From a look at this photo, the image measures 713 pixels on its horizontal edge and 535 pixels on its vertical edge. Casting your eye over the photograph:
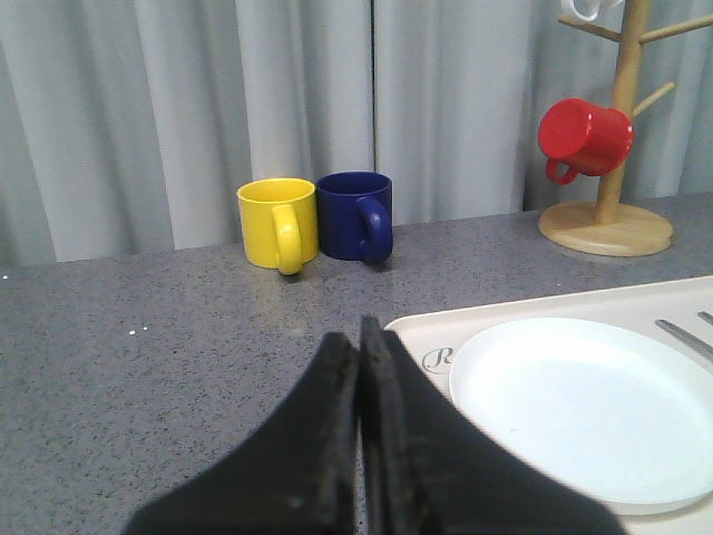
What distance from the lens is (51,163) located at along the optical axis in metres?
0.618

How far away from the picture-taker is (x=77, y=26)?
0.596 metres

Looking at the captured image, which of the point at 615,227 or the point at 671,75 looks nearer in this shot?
the point at 615,227

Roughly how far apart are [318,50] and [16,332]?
0.430m

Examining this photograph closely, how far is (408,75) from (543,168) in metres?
0.231

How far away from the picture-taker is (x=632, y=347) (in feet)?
1.405

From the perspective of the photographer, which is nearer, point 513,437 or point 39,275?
point 513,437

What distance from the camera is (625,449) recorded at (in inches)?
13.88

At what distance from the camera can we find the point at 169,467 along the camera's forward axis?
35.9cm

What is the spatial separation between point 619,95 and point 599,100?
104mm

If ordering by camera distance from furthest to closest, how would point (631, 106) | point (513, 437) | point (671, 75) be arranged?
point (671, 75) > point (631, 106) > point (513, 437)

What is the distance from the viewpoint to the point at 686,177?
0.785m

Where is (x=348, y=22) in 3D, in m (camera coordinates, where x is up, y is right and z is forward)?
(0.241, -0.010, 0.603)

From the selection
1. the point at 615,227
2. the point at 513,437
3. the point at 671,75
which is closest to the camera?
the point at 513,437

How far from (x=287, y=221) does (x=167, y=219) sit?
207mm

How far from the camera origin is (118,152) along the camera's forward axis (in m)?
0.660

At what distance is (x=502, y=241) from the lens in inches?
25.96

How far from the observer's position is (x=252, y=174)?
0.679 m

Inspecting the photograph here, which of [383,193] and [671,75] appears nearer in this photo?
[383,193]

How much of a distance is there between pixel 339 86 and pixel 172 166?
0.216m

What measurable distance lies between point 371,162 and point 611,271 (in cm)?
29.8

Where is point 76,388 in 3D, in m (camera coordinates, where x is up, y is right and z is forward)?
(-0.116, -0.224, 0.439)

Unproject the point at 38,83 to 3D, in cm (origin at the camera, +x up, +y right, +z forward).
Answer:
(16.9, -33.9, 58.5)
